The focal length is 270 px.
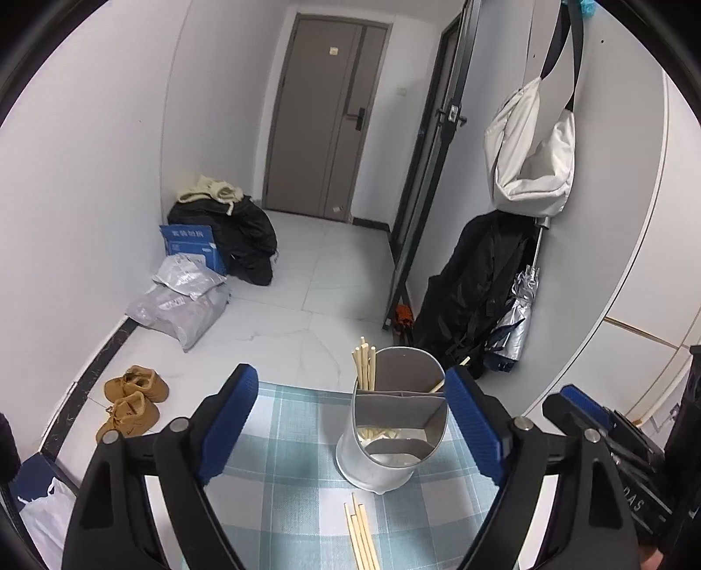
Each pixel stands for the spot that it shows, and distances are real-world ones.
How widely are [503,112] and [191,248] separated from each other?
1271 mm

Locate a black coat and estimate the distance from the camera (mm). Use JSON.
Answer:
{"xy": [478, 285], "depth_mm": 484}

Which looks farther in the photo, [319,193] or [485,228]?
[319,193]

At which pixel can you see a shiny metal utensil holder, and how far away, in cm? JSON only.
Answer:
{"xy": [373, 469], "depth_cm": 25.2}

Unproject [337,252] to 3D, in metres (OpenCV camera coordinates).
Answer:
(-0.091, -0.327, 1.891)

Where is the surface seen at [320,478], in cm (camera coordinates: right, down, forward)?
(-4.0, 23.8, 30.1)

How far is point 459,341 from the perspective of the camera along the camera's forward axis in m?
0.54

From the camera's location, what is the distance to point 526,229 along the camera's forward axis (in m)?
0.45

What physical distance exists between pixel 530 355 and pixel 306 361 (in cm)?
79.0

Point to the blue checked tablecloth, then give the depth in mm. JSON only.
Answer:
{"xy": [285, 482], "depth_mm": 285}

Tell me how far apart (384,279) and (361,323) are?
50.8 cm

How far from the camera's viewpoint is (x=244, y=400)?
95 mm

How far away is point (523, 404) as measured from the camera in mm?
443

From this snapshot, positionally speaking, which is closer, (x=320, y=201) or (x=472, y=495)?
(x=472, y=495)

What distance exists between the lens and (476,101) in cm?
73.3

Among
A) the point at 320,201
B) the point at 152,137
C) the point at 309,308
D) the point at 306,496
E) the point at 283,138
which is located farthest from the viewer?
the point at 320,201

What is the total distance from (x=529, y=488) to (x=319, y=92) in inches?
100.45

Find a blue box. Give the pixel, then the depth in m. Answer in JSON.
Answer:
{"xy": [193, 246], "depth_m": 1.084}

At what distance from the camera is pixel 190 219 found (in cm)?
101.8

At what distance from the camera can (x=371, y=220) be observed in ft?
8.14

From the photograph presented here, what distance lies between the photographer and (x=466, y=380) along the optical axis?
0.10 metres
